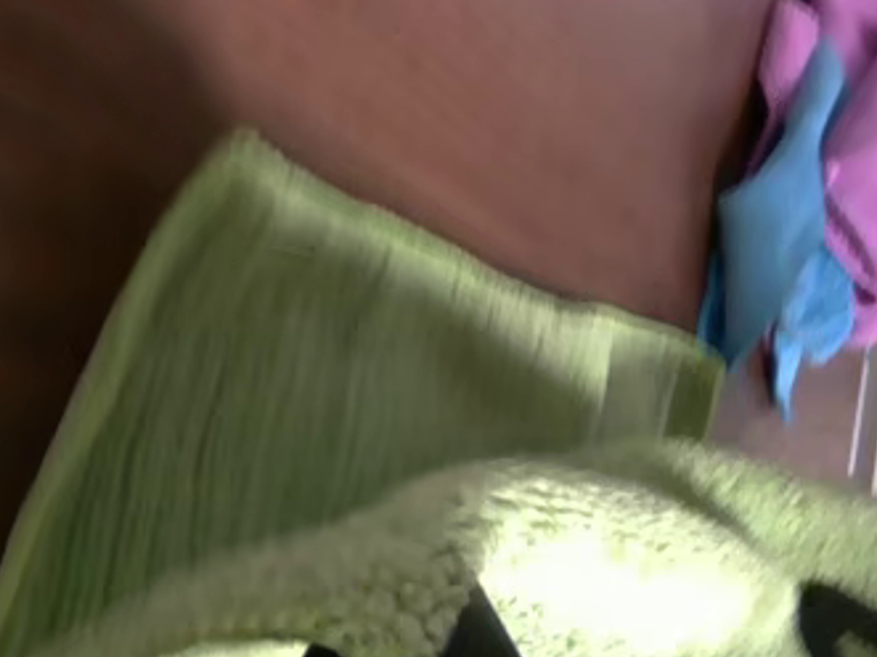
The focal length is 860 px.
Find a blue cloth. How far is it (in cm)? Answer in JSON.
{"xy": [780, 287], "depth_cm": 36.4}
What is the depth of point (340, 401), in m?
0.177
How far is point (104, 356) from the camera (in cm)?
13.1
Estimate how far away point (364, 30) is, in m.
0.174
